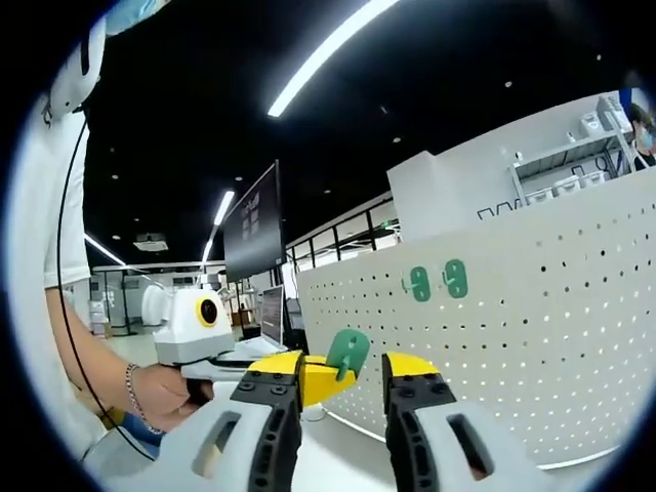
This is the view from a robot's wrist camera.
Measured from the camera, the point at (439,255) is 24 centimeters away.
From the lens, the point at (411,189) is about 280 centimeters away.
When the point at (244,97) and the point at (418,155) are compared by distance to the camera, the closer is the point at (244,97).
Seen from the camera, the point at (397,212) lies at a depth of 297 centimeters.
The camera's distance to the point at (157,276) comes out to 435 centimeters.
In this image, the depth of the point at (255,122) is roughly 189 centimeters.
